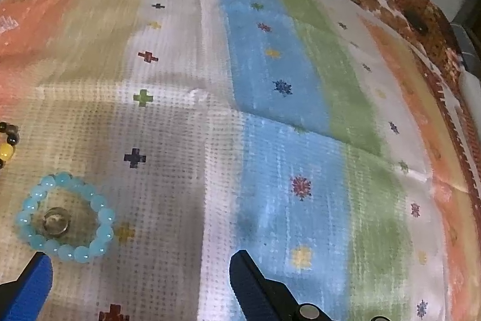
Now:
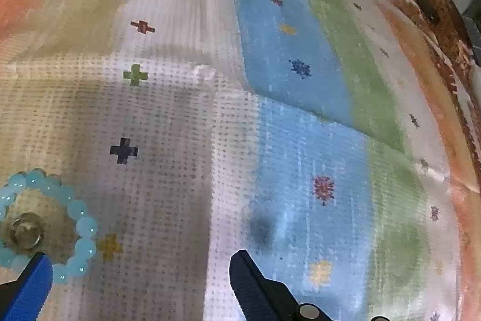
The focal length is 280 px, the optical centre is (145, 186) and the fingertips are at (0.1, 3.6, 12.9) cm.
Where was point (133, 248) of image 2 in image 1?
[143, 233]
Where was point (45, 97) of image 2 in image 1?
[69, 115]
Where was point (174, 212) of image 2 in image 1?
[175, 205]
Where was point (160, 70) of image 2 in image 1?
[162, 94]
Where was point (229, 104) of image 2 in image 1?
[219, 120]
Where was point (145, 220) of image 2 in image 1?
[152, 211]
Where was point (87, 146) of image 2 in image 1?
[105, 154]
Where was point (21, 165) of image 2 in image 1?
[51, 169]
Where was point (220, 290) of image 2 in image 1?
[213, 266]
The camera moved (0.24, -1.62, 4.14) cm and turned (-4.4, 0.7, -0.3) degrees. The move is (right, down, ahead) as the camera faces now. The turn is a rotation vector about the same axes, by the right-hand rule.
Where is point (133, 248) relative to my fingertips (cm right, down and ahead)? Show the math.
Match in image 1: (143, 233)
Lens distortion: small
Without the rotation = (143, 233) rotated by (4.4, -0.7, 0.3) degrees = (139, 211)
Disparity in y = 211 - 248 = -37 px
Pixels from centre = 211 - 186 = 25 px
Depth = (focal length × move down - pixels from centre × move ahead) / disparity = (280 × (-1.62) - 25 × 4.14) / (-37) = (-453.6 - 103.5) / (-37) = -557.1 / (-37) = 15.1 cm
Right of the camera = (x - centre x) × depth / focal length = (133 - 145) × 15.1 / 280 = -0.6 cm
Down from the camera = (y - centre y) × depth / focal length = (248 - 186) × 15.1 / 280 = 3.3 cm
Offset = (right, down, depth) - fingertips = (-0.6, 3.3, 15.1) - (0.1, 3.6, 12.9) = (-0.7, -0.3, 2.2) cm
Would the fingertips close on that exact spot? no
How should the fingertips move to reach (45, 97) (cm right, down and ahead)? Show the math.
Match in image 1: (69, 115)
Lens distortion: too large to triangulate
Estimated depth ≈ 17.5 cm
Right of the camera ≈ -6.8 cm
Down from the camera ≈ -6.1 cm
Offset = (right, down, depth) - fingertips = (-6.8, -6.1, 17.5) - (0.1, 3.6, 12.9) = (-6.9, -9.7, 4.6) cm
Would the fingertips close on that exact spot? no
